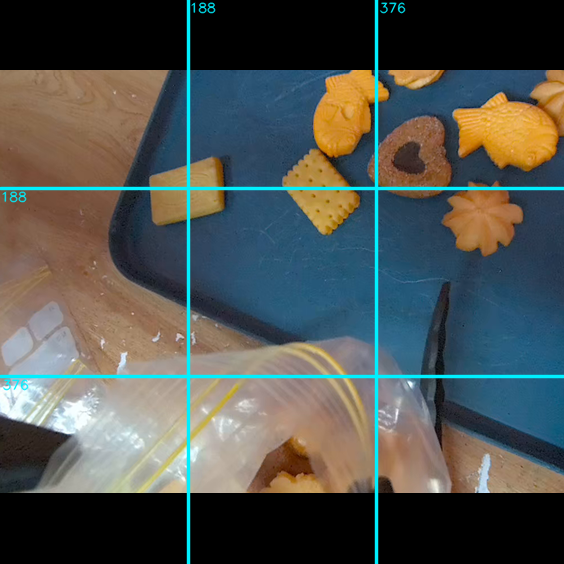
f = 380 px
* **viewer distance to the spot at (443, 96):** 9.2 in
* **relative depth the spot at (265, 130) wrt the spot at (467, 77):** 2.2 in
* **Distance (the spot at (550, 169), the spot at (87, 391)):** 13.7 in
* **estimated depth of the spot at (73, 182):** 13.9 in
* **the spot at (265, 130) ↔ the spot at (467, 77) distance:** 5.6 in
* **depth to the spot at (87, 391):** 12.5 in
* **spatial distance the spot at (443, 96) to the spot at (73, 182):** 11.6 in
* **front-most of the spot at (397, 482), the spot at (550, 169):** the spot at (397, 482)
